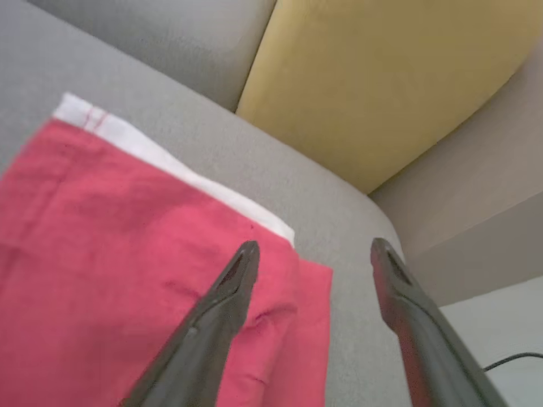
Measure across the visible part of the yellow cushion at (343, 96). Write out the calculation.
Actual span ≈ 37.1 cm
Edge pixels: (241, 96), (490, 96)
Span in the image = 490 - 241 = 249 px
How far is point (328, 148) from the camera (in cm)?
47.1
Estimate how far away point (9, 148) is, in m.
0.168
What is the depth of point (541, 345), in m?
0.458
